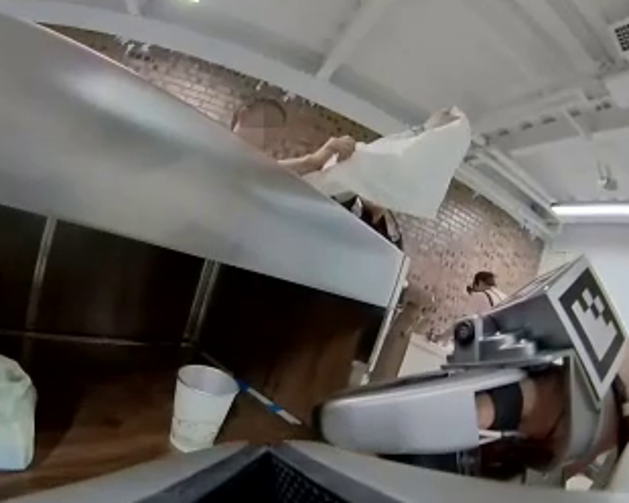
3D distance between pixel <27, 410> and pixel <366, 317> (cm): 42.4
camera-to-pixel <51, 473> distance (cm): 16.0
z offset pixel <483, 218> from pixel <400, 473> (cm): 317.5
pixel <366, 317> z distance from camera (cm): 44.1
depth at pixel <108, 21> (cm): 172.7
camera range to pixel <27, 410> (cm): 17.1
pixel <297, 61> depth value (cm): 235.1
